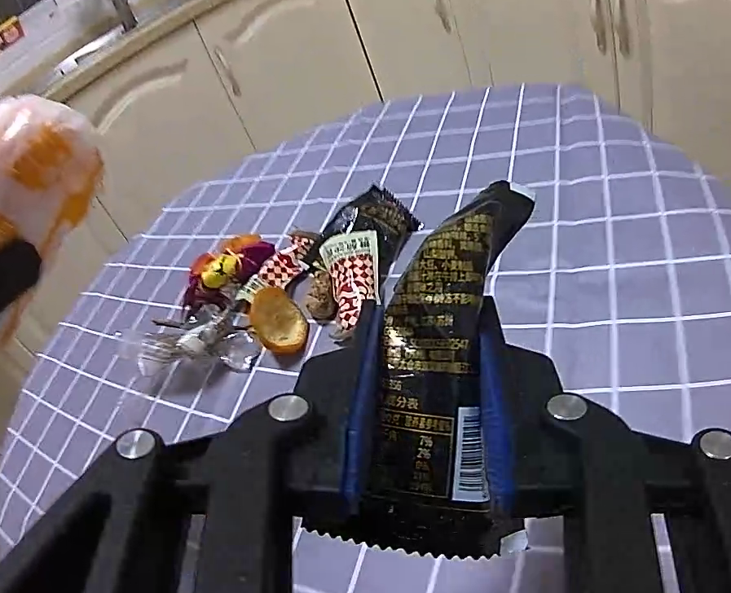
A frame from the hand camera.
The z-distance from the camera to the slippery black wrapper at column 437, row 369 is 0.104 m.
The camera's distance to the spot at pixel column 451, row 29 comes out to 1.021 m.
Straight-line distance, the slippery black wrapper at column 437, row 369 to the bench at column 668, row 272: 0.197 m.
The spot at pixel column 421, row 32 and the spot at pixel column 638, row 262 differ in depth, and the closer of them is the spot at pixel column 638, row 262.
